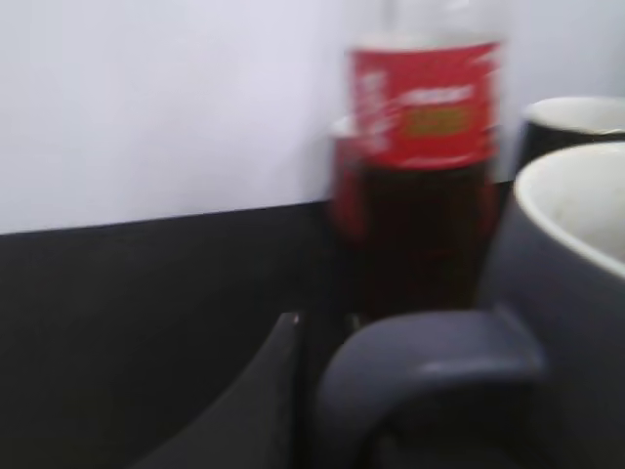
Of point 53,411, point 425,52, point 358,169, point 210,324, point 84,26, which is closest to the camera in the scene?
point 425,52

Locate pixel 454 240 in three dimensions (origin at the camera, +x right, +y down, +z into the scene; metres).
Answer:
(0.056, 0.009, 0.190)

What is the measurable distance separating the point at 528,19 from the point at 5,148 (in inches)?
16.00

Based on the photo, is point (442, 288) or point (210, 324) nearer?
point (442, 288)

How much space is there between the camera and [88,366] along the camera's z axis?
0.25 metres

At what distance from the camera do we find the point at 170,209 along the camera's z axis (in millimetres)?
396

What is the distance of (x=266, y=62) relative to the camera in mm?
356

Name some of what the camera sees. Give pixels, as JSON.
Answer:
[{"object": "cup handle", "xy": [431, 362]}]

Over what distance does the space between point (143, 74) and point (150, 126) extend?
0.124 feet

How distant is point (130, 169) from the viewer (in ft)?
1.24

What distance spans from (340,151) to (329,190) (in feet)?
0.26

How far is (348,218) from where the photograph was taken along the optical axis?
0.33m

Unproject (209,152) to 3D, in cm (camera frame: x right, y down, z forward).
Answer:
(-8.2, -5.2, 38.0)

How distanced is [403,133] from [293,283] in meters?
0.16

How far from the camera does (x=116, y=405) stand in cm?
22.8

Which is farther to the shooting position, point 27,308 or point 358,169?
point 27,308

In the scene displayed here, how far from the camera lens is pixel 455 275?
0.20m

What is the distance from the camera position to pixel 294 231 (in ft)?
1.19
